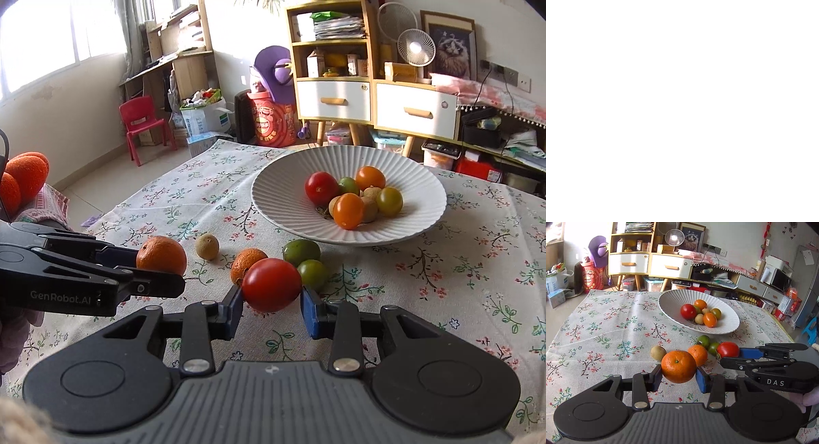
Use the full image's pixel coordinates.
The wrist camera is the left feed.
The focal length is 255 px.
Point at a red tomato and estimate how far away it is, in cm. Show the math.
Pixel: (272, 283)
Edges: (249, 304), (292, 265)
Span in the image = sqrt((292 - 249)**2 + (304 - 265)**2) = 58 px
Actual span ~ 3.3 cm
Depth = focal length * actual span / span in the image = 255 * 3.3 / 58 = 14.5 cm
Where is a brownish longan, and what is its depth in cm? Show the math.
Pixel: (207, 246)
Edges: (198, 256), (216, 238)
Span in the image = sqrt((216 - 198)**2 + (256 - 238)**2) = 25 px
Actual span ~ 2.5 cm
Depth = focal length * actual span / span in the image = 255 * 2.5 / 25 = 25.5 cm
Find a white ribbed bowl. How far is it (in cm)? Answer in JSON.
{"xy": [409, 212], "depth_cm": 22.2}
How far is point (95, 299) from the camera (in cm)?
9.4
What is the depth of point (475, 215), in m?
0.232
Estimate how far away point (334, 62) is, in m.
0.998
